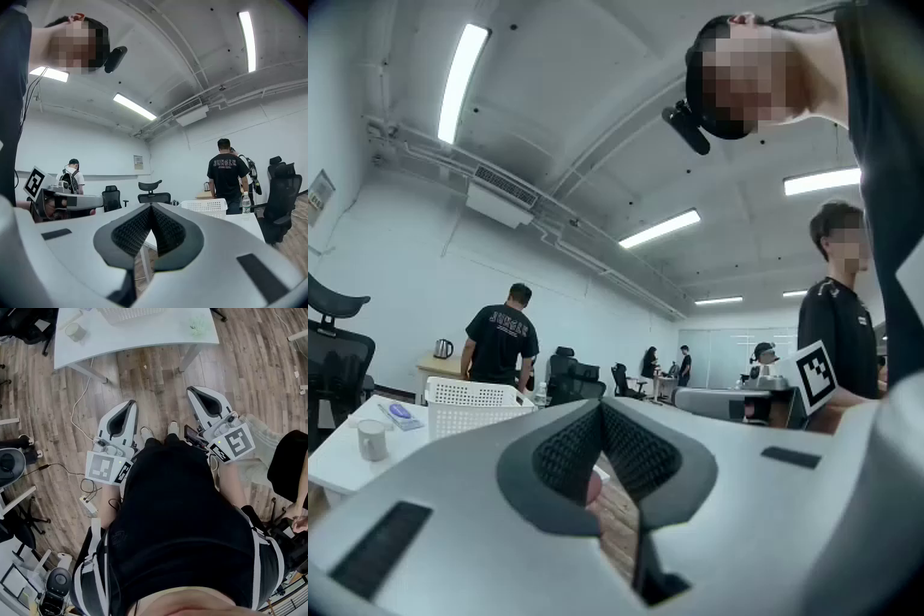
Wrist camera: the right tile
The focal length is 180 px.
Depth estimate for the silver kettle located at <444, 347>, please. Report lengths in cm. Roughly 156.4 centimetres from the viewpoint.
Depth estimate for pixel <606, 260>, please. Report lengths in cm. Roughly 383.7 centimetres from the viewpoint.
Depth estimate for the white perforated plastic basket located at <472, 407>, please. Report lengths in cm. Roughly 40.6 centimetres from the viewpoint.
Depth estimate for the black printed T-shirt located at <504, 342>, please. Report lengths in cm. Roughly 117.0 centimetres from the viewpoint.
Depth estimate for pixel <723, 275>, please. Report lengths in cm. Roughly 465.4 centimetres from the viewpoint.
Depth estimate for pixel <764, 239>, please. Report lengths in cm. Roughly 317.3 centimetres from the viewpoint.
